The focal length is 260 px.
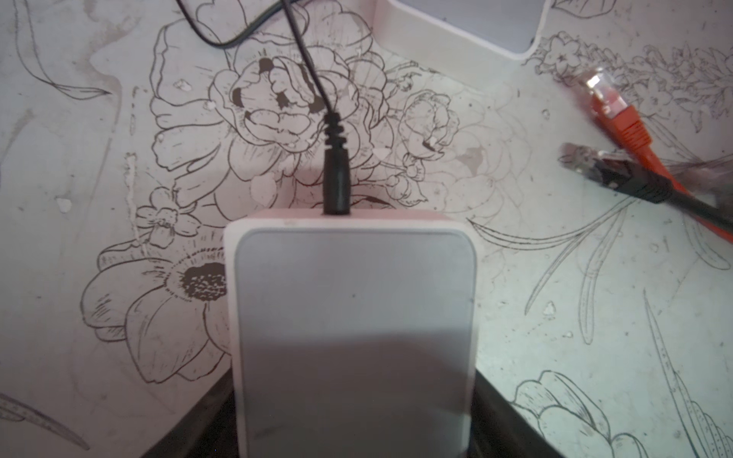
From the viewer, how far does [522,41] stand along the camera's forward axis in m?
0.105

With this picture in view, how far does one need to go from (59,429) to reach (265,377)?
0.101 meters

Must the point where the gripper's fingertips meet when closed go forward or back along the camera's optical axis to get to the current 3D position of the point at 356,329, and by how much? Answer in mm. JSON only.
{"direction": "back", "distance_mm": 26}

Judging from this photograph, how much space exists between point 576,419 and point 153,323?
18.9 centimetres

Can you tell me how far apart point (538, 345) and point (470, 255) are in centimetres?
8.8

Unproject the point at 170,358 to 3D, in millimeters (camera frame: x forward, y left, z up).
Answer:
(105, 73, -51)

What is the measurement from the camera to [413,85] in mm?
123

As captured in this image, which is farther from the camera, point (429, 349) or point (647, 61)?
point (647, 61)

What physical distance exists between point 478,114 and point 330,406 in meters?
0.129

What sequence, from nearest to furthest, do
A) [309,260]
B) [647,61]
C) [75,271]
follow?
[309,260], [75,271], [647,61]

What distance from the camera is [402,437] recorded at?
0.072 meters

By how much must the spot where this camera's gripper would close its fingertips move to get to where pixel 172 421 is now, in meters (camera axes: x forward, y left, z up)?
(0.009, 0.071, -0.023)

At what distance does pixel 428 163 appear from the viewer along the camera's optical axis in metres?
0.121

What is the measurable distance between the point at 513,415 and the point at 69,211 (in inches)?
6.64

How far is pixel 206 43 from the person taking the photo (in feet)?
0.378

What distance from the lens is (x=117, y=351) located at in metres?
0.103

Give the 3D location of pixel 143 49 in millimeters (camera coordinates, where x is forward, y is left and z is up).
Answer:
(113, 91, 71)

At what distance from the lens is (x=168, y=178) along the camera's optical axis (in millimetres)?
110

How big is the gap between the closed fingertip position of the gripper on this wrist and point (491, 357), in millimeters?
68

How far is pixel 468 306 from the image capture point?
0.225ft

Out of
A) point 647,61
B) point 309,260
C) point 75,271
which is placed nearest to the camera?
point 309,260

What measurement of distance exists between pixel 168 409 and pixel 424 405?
10.1 cm

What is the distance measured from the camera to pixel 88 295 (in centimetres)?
10.4

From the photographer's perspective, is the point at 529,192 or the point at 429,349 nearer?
the point at 429,349

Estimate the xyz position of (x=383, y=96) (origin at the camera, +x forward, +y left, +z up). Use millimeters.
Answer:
(121, -15, 56)

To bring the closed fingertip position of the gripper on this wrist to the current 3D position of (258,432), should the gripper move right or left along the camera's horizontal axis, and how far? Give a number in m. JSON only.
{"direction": "left", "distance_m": 0.025}
